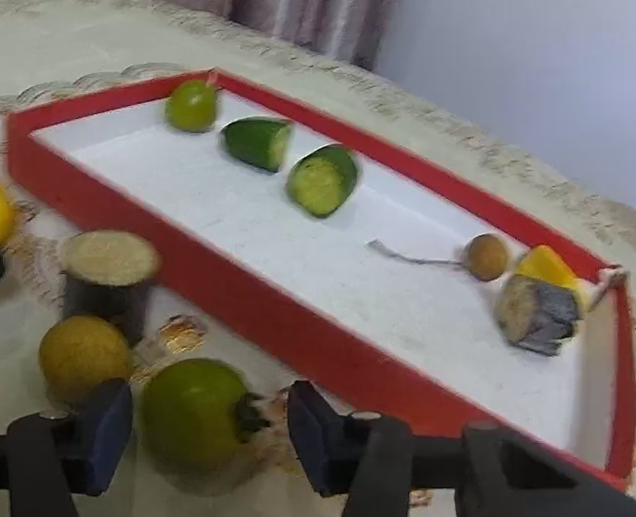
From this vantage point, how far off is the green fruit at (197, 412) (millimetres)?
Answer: Estimated at 147 mm.
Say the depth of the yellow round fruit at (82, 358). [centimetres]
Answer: The camera is 15.0 cm from the yellow round fruit at (82, 358).
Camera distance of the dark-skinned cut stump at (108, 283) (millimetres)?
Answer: It's 167 mm away.
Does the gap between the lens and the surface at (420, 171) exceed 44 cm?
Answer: No
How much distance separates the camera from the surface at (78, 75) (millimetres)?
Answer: The depth is 384 mm.
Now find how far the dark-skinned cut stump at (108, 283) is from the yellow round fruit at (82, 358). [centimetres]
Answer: Around 2.8 cm.
